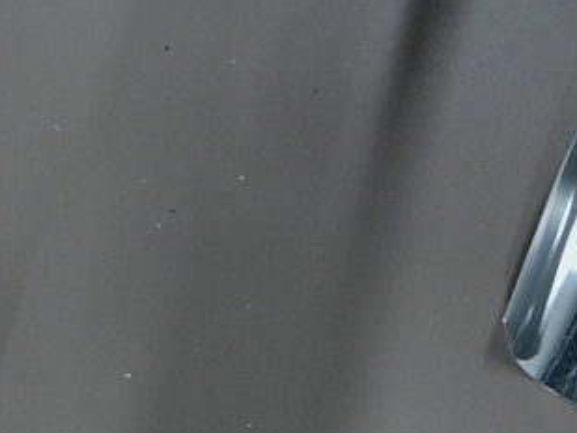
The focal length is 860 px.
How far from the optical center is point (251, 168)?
0.377 metres

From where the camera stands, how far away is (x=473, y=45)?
37.1 cm

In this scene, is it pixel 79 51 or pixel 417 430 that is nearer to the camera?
pixel 417 430

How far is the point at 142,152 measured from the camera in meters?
0.382

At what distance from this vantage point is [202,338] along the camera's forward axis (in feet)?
1.227

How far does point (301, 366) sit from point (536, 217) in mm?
118

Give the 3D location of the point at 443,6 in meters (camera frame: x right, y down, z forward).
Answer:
(0.068, -0.093, 0.374)

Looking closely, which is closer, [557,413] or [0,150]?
[557,413]

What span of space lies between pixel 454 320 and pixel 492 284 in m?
0.022

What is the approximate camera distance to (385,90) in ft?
1.225

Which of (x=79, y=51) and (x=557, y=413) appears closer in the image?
(x=557, y=413)

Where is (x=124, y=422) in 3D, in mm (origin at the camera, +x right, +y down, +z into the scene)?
(-69, 86, 374)

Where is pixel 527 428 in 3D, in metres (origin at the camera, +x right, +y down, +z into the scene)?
(0.098, 0.086, 0.359)

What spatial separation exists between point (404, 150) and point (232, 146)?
0.246 feet

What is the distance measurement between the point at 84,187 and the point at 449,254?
16.1 centimetres

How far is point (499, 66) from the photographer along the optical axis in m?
0.370

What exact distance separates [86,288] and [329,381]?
0.366 feet

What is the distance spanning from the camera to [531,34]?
36.9 cm

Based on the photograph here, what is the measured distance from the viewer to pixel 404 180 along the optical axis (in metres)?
0.370

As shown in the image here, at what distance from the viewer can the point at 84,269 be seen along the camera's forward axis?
0.380 meters

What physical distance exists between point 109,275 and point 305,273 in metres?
0.085
